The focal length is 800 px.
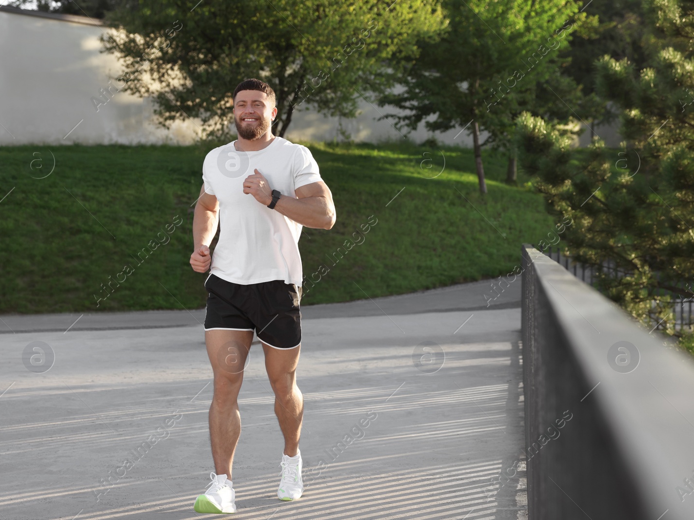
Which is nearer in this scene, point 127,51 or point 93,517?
point 93,517

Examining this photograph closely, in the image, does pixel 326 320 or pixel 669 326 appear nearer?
pixel 669 326

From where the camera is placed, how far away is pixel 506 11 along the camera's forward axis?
25.8 metres

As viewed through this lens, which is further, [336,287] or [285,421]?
[336,287]

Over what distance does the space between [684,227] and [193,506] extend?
6799 mm

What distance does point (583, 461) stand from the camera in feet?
3.61

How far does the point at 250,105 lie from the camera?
4.33 m

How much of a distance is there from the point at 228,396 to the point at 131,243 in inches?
557

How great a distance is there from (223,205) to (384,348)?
20.3 ft

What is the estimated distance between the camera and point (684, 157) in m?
8.02

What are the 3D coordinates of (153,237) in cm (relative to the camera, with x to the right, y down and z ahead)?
(-443, -51, 1832)

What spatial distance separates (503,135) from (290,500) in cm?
2632

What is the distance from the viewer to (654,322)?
9904mm

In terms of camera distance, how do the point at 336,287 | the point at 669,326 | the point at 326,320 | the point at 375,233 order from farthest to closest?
1. the point at 375,233
2. the point at 336,287
3. the point at 326,320
4. the point at 669,326

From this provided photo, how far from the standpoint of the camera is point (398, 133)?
36.7 metres

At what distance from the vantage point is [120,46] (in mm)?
20903

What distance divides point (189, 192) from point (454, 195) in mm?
9862

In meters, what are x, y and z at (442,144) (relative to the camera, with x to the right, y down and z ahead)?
(4.56, -5.55, 38.75)

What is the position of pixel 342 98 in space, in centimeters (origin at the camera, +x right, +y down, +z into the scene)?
(-11, -416, 2075)

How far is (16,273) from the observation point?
16.0m

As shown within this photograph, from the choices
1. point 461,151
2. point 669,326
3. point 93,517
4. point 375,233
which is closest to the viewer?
point 93,517

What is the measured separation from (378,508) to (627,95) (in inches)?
284

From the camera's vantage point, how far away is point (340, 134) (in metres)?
34.9
